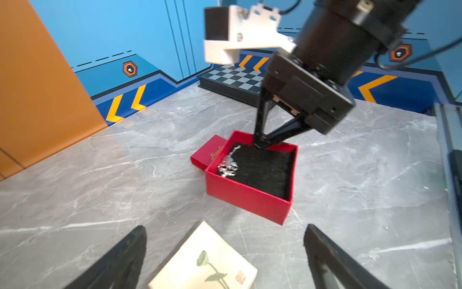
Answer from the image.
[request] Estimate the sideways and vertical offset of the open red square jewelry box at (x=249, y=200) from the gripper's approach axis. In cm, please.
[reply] Right: 2.3cm and down: 2.9cm.
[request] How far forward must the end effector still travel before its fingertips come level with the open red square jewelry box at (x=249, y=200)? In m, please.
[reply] 0.052m.
